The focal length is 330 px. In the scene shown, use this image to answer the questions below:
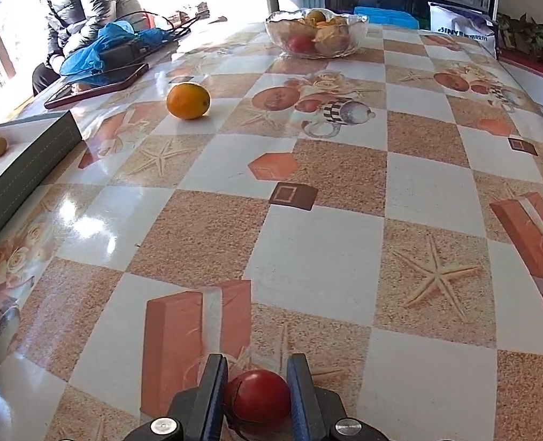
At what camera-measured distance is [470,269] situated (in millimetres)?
144

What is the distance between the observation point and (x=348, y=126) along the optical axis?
239 millimetres

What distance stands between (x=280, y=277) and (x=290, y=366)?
52 mm

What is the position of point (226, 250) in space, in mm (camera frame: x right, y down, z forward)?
(-23, 15, 166)

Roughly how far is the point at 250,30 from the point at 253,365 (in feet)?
1.740

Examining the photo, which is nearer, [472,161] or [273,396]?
[273,396]

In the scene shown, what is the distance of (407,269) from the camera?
148 millimetres

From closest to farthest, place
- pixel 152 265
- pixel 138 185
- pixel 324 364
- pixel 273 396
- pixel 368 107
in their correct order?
pixel 273 396 → pixel 324 364 → pixel 152 265 → pixel 138 185 → pixel 368 107

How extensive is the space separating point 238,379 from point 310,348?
1.36 inches

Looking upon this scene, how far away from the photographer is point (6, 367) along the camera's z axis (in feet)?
0.407

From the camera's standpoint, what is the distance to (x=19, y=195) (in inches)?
8.77

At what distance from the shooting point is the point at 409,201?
18.0 centimetres

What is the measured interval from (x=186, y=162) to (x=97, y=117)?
17.5cm

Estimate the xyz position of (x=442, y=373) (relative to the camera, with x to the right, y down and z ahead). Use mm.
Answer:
(71, 59, 111)

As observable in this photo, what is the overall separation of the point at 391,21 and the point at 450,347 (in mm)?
1427

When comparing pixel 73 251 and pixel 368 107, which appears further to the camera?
pixel 368 107

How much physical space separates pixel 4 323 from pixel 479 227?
0.940ft

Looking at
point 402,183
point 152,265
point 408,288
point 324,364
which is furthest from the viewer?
point 402,183

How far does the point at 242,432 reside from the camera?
4.05 inches

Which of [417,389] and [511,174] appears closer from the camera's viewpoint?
[417,389]

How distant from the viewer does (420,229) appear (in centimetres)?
16.5

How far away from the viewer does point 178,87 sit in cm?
25.4

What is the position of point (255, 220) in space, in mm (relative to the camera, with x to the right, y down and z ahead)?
(-8, 0, 179)
